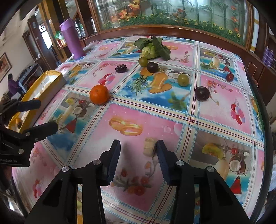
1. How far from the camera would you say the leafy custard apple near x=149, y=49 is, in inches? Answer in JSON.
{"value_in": 9.2}
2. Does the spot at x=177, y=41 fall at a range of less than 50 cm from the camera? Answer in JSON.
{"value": true}
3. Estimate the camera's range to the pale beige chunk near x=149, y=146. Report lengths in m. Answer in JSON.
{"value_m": 0.115}
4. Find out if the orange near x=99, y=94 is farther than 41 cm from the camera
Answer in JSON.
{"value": false}
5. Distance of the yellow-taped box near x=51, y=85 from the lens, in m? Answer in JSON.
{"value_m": 0.220}
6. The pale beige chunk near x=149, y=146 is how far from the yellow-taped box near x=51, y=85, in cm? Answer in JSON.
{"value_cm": 30.1}
